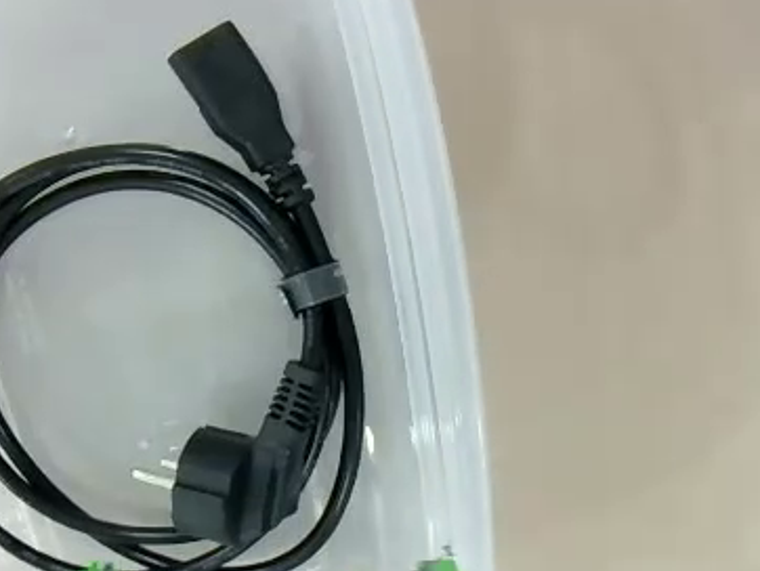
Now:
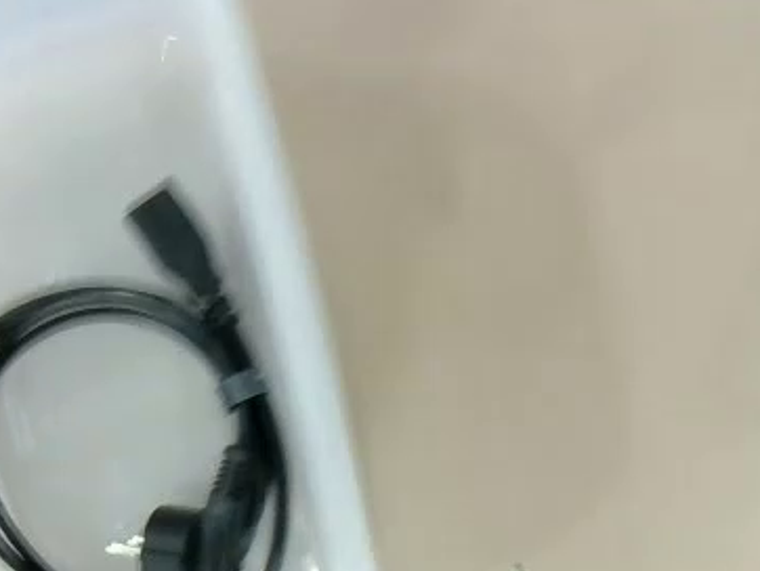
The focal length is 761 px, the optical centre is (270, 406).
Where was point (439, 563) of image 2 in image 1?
[521, 507]
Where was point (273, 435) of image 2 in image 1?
[350, 345]
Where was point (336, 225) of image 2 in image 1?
[440, 90]
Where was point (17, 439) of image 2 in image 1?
[23, 333]
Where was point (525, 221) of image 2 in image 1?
[665, 113]
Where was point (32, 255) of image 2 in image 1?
[48, 104]
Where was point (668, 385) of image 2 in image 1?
out of view
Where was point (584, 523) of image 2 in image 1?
[687, 474]
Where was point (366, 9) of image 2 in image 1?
out of view
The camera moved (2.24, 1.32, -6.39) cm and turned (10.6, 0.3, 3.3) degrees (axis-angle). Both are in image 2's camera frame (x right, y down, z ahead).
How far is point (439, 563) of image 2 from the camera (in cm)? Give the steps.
In image 1: (521, 507)
Lens distortion: too large to triangulate
Depth ~ 33.3 cm
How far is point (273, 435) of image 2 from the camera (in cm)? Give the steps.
In image 1: (350, 345)
Lens distortion: small
With the camera's turn undone = (350, 345) rotated by (-10.6, -0.3, -3.3) degrees = (347, 482)
Disparity in x = 347 - 273 = 74 px
Pixels from centre = 347 - 270 = 77 px
Depth = (focal length * move right - pixels from centre * move ahead) / disparity = (761 * 2.24 - 77 * (-6.39)) / 74 = (1704.64 - (-492.03)) / 74 = 2196.67 / 74 = 29.7 cm
